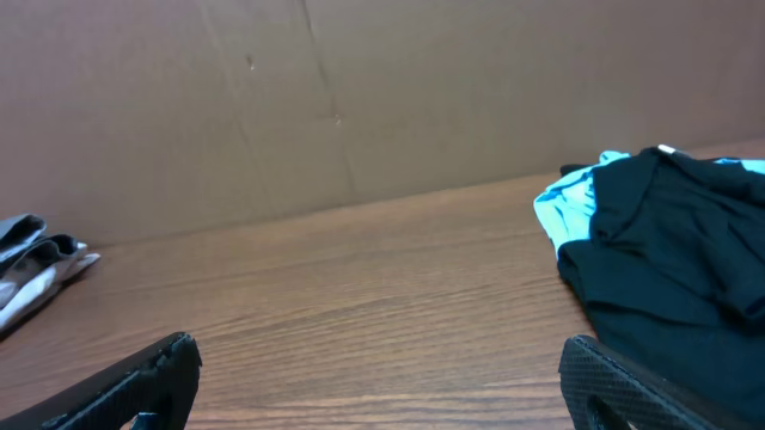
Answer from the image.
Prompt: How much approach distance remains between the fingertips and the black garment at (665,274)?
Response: approx. 7.6 inches

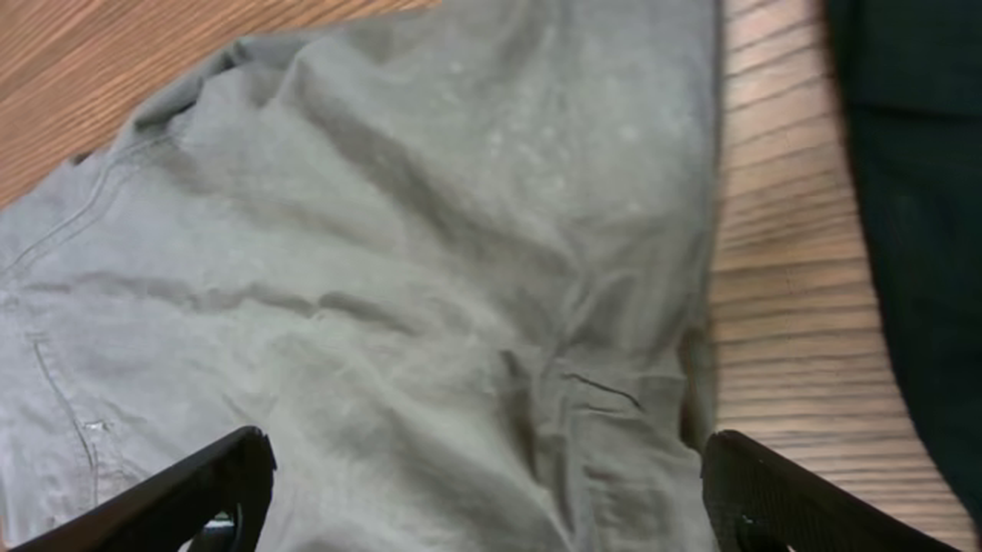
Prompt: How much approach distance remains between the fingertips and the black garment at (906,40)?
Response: approx. 2.9 inches

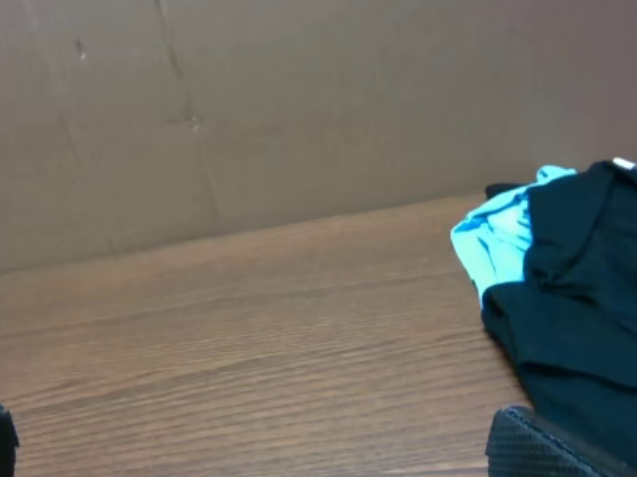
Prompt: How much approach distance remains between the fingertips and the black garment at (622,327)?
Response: approx. 7.6 inches

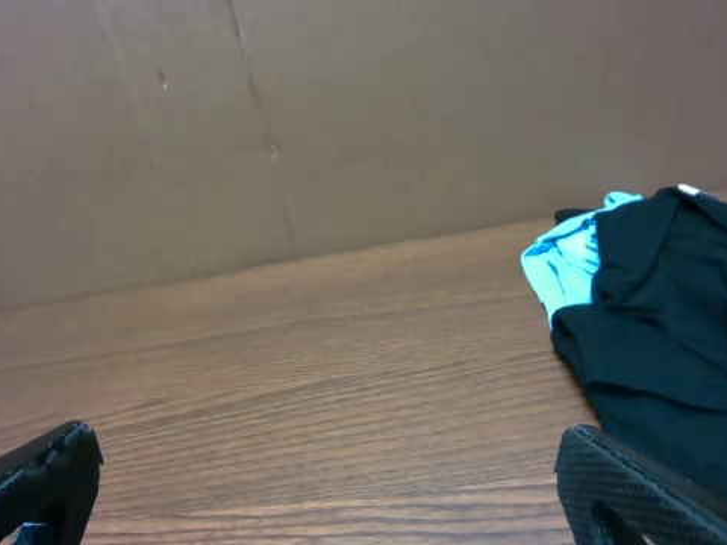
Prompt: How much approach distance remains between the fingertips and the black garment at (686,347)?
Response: approx. 7.7 inches

